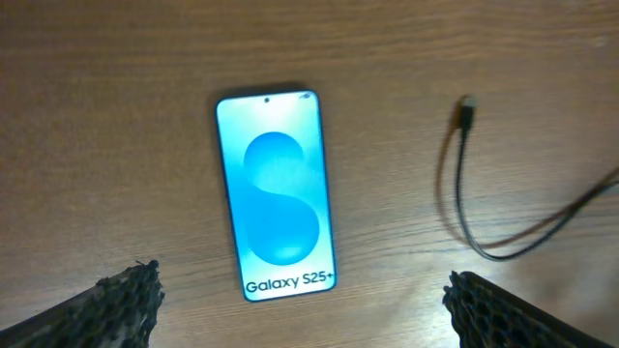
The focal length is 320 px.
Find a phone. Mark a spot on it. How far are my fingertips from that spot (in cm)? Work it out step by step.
Where the fingertips would meet: pixel (306, 285), depth ≈ 9.5 cm
Phone: pixel (269, 127), depth ≈ 22.7 cm
Ahead = object depth - fingertip depth = 22.7 - 9.5 = 13.2 cm
Right of the fingertips ≈ -2.8 cm
Down from the fingertips ≈ -6.8 cm
Distance = √(ahead² + right² + down²) = √(13.2² + (-2.8)² + (-6.8)²) = 15.1 cm
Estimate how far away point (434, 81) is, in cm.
24.7
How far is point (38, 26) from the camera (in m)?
0.206
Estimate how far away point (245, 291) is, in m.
0.245
